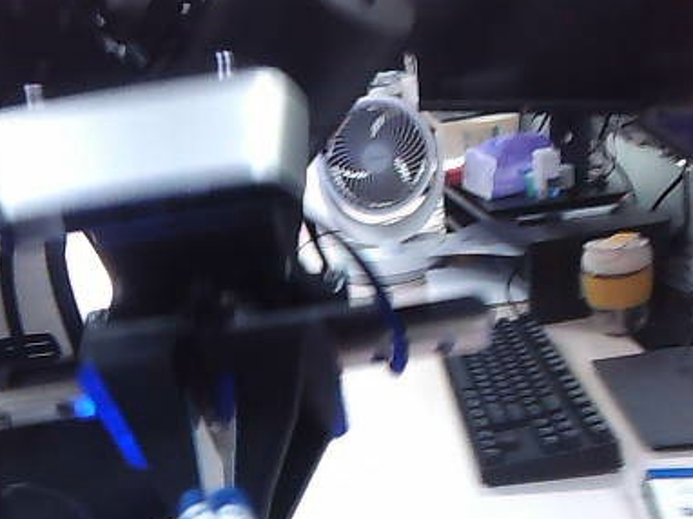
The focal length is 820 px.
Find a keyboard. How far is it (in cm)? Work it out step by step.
Position in the image: (536, 427)
Edge pixels: (466, 424), (582, 388)
Size in the image = sqrt((582 - 466)^2 + (424 - 388)^2) = 121 px
Actual size: about 13.0 cm
Distance from the camera = focal length * actual size / size in the image = 820 * 13.0 / 121 = 88.1 cm
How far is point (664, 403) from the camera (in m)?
0.90
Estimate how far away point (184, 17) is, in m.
0.30
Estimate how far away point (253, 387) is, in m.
0.23
